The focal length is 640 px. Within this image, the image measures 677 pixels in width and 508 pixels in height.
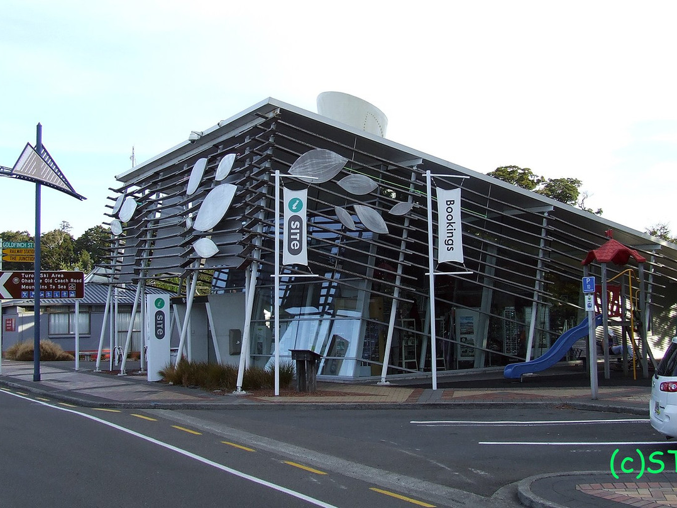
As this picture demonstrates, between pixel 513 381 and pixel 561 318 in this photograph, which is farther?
pixel 561 318

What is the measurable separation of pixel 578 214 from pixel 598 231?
251 cm

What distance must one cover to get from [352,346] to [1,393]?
36.1ft

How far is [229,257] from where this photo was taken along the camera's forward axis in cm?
1984

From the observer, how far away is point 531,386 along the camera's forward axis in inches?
703

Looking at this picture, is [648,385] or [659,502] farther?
[648,385]

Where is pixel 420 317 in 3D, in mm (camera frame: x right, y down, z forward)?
(2879, 2247, 22533)

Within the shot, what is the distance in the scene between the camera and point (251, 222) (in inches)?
712

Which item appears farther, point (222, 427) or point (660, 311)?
point (660, 311)

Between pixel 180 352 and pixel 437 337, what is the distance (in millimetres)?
8851

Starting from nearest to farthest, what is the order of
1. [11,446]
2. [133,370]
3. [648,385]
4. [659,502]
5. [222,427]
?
[659,502] < [11,446] < [222,427] < [648,385] < [133,370]

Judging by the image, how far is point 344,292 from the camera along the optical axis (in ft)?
70.7

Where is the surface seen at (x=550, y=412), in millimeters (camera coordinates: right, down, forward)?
(4527, 3368, 13627)

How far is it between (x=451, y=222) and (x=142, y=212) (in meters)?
13.5

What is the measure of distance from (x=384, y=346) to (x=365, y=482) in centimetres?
1324

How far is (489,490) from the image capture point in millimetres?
7665

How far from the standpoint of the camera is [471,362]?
917 inches

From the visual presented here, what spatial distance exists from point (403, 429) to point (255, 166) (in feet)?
30.7

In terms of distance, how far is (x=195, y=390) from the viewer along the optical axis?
19060mm

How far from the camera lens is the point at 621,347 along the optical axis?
2374cm

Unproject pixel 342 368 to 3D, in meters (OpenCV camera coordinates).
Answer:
(0.12, 3.73, 20.78)

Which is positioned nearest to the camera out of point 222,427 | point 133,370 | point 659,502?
point 659,502

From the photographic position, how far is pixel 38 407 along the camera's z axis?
1614 centimetres
